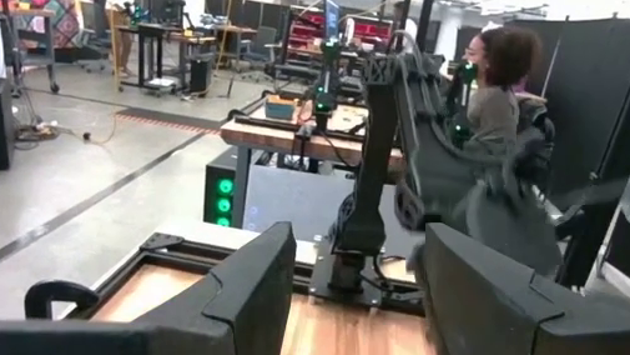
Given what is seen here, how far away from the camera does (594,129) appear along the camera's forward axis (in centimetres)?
302.7

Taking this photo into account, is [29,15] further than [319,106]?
Yes

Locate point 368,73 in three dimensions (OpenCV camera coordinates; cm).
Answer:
(7.5, -14.4, 55.6)

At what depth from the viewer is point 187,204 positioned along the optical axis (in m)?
2.919

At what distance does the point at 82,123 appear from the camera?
14.113 feet

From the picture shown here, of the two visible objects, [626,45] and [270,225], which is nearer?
[270,225]

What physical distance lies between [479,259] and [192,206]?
2955 mm

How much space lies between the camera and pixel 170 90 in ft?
19.233

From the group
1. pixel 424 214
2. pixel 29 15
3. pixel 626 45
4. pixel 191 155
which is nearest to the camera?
pixel 424 214

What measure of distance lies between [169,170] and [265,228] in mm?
1944

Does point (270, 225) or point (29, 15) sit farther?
point (29, 15)

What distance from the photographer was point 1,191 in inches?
108.09

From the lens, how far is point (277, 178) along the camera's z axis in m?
1.706

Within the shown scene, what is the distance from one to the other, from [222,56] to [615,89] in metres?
4.650

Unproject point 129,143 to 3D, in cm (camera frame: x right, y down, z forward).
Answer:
(-178.7, -33.1, 392.9)

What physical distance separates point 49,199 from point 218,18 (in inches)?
145.28

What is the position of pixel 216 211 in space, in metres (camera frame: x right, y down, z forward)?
(-0.566, 0.197, 2.350)

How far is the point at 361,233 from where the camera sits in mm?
661

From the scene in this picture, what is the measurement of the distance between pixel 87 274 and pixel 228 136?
105.2 centimetres

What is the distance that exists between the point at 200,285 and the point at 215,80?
622.3cm

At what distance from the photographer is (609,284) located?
2.631 metres

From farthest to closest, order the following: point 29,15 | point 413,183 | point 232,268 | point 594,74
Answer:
point 29,15 > point 594,74 > point 413,183 > point 232,268

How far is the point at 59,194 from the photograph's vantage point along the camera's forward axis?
110.58 inches
